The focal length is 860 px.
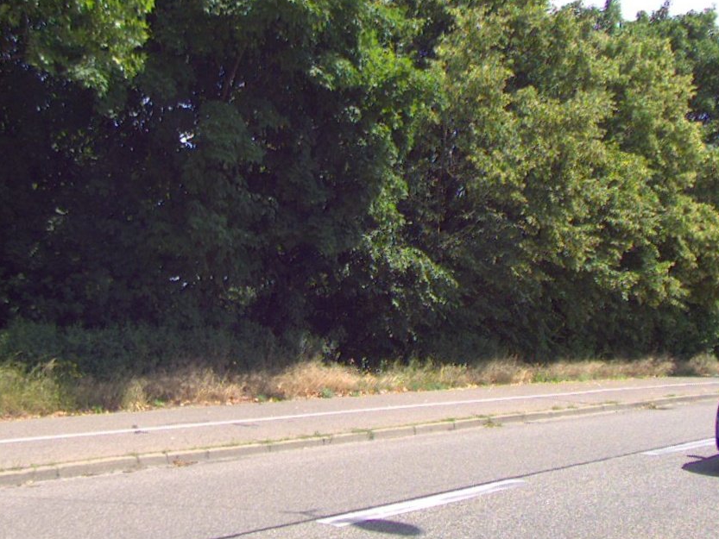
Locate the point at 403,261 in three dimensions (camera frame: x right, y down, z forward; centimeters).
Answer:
(87, -16, 1896)

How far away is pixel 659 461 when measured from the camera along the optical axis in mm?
10138

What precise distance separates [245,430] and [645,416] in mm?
7786

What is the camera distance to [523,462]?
32.5 feet

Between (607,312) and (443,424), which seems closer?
(443,424)

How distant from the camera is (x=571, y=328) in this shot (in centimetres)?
2484

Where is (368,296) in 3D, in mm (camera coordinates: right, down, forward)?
(162, 598, 19847)

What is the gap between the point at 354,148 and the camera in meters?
16.1

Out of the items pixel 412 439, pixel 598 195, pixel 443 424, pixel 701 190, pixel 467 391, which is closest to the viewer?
pixel 412 439

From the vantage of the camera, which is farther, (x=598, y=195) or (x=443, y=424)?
(x=598, y=195)

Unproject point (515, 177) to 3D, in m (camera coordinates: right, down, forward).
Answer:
(4.03, -2.34, 24.06)

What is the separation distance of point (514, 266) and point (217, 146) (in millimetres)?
9308

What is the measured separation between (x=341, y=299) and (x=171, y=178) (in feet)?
20.3

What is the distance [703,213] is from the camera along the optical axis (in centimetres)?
2807

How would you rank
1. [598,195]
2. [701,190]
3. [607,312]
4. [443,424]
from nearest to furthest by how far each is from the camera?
[443,424], [598,195], [607,312], [701,190]

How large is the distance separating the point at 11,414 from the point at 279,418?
3822 millimetres

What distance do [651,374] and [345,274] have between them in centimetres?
1089

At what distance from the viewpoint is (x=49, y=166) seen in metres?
16.4

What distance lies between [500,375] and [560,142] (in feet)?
17.6

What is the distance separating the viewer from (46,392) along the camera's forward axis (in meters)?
11.8

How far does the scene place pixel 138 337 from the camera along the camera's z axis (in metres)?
14.5

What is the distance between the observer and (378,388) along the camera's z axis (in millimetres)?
17455

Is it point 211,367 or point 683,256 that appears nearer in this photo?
point 211,367
